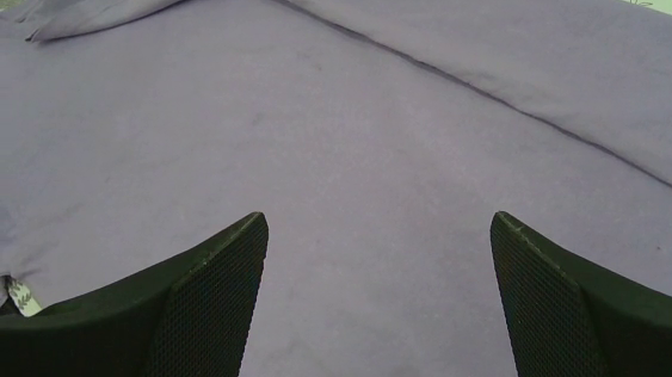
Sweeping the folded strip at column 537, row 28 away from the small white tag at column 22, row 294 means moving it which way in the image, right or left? right
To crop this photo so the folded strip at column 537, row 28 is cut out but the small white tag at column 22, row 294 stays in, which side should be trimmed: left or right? right
